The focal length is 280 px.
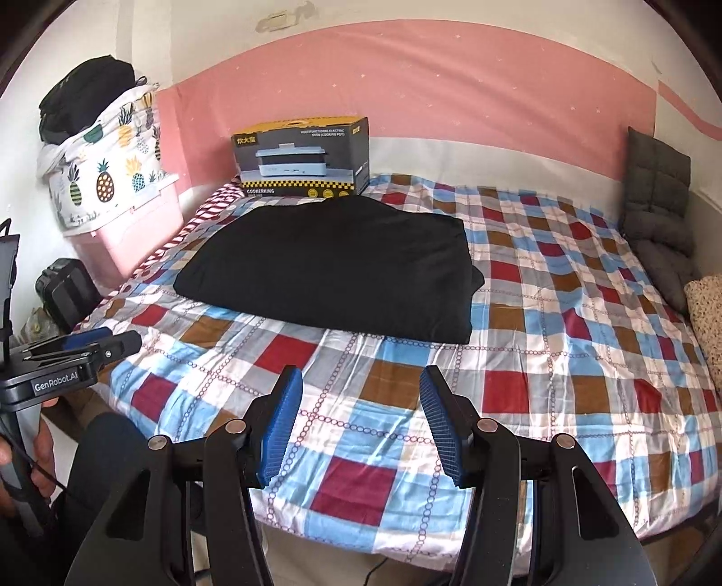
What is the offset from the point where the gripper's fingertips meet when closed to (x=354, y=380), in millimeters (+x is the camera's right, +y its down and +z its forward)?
(-6, 64, 218)

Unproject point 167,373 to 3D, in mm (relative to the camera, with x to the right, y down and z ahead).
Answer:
(-288, 108, 338)

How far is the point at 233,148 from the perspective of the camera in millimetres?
757

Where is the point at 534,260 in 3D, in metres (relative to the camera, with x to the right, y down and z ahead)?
(0.421, -0.099, 0.560)

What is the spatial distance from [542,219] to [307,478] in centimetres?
89.4

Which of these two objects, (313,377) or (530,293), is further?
(530,293)

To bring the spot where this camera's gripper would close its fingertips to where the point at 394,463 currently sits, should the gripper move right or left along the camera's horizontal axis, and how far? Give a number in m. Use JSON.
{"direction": "right", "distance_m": 0.037}

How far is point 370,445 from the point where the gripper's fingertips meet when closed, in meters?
0.192

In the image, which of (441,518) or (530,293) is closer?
(441,518)

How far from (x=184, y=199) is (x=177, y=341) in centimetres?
115.8

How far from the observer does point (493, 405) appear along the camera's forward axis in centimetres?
30.6

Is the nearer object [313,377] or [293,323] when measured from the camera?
[313,377]

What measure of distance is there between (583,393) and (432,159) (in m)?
0.832

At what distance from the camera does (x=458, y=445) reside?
0.220 ft

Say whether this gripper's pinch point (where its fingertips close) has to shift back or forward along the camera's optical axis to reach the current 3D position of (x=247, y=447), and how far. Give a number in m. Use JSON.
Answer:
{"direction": "back", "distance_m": 0.063}

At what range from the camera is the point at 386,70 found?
0.669m

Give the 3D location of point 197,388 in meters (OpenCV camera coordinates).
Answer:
(-0.223, 0.120, 0.324)

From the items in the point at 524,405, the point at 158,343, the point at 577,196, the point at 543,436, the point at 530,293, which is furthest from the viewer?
the point at 577,196

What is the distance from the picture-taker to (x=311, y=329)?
1.380 ft

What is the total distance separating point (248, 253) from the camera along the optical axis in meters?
0.456

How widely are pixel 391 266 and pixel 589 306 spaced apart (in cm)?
43.8

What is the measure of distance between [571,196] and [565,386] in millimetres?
808

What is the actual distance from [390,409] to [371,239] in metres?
0.263

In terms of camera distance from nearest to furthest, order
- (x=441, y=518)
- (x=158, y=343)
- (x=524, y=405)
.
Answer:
(x=441, y=518), (x=524, y=405), (x=158, y=343)

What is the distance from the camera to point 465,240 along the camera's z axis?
475 mm

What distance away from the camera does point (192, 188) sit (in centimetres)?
119.1

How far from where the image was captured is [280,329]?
42.1 cm
